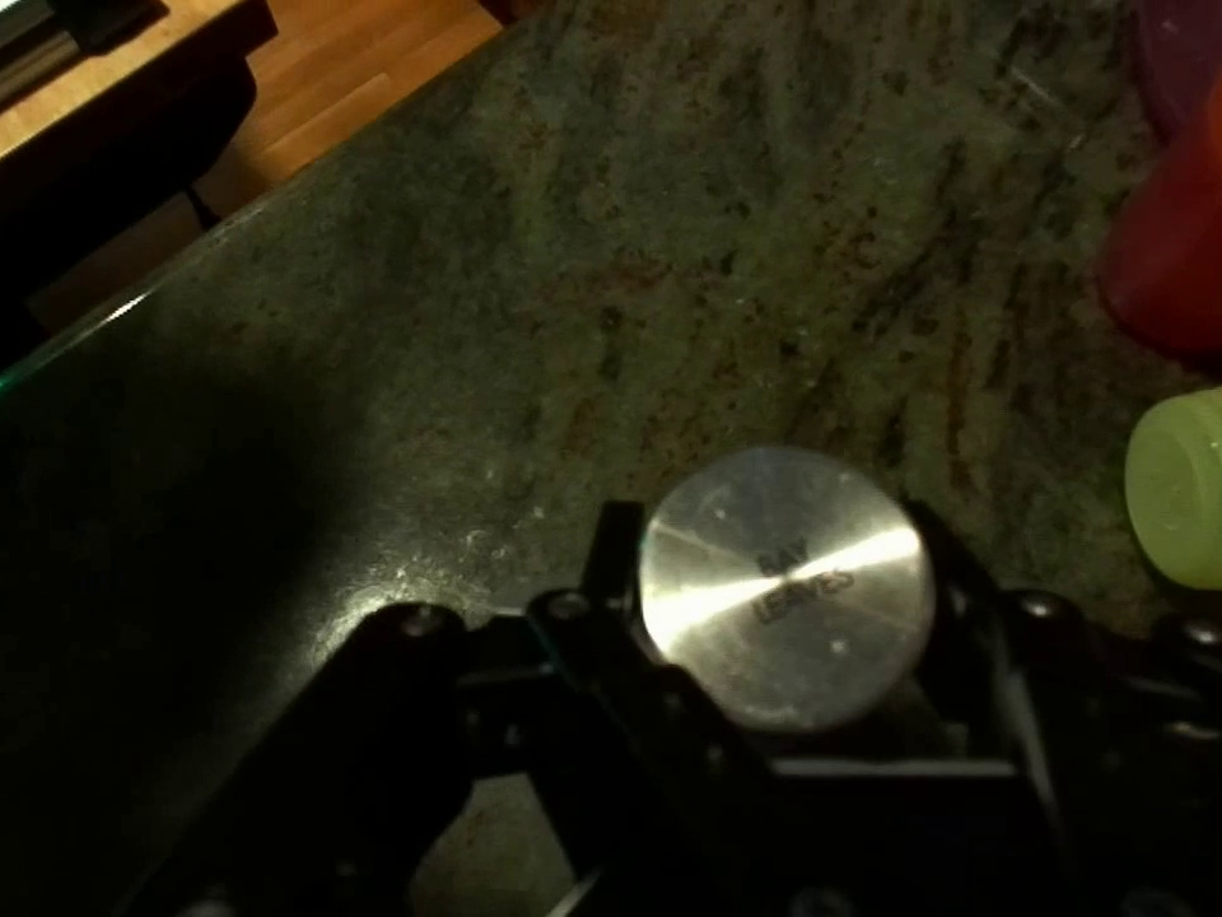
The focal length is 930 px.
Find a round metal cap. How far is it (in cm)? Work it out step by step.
Location: (786, 562)
Endpoints: (677, 487), (895, 684)
Size in pixels = √((895 − 677)² + (684 − 487)²) = 294 px
Real size ≈ 4.4 cm
Distance = focal length × real size ÷ size in pixels = 930 × 4.4 ÷ 294 = 13.9 cm
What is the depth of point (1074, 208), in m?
0.34
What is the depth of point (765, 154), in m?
0.35
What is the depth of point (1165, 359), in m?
0.33
